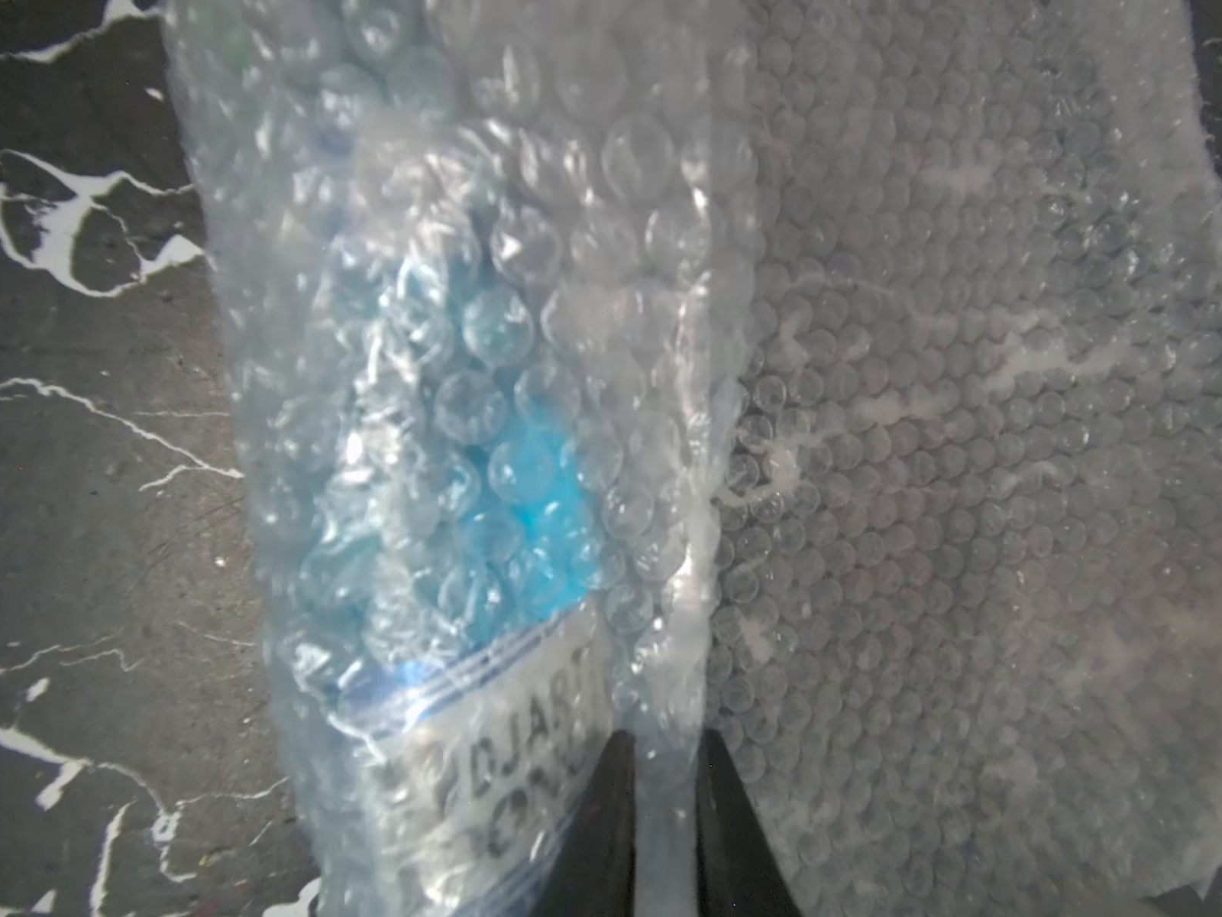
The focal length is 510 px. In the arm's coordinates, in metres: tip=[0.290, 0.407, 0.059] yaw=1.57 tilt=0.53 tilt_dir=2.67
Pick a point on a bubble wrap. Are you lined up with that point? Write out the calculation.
Bubble wrap: at (1000, 616)
Spot straight below the gripper: (670, 758)
Offset right in the image ≈ 0.109 m
Offset up in the image ≈ 0.011 m
Image right, in the arm's axes = (cos(yaw), sin(yaw)) = (cos(1.57), sin(1.57)) = (0.001, 1.000)
Image up, in the arm's axes = (-sin(yaw), cos(yaw)) = (-1.000, 0.001)
Move = offset right × image right + offset up × image up = 0.109 × (0.001, 1.000) + 0.011 × (-1.000, 0.001) = (-0.011, 0.109) m
New position = tip + move = (0.290, 0.407) + (-0.011, 0.109) = (0.279, 0.516) m
Distance to move = √((-0.011)² + 0.109²) = 0.110 m
Lined up (within 0.02 m)? 0.110 ≥ 0.02, so no
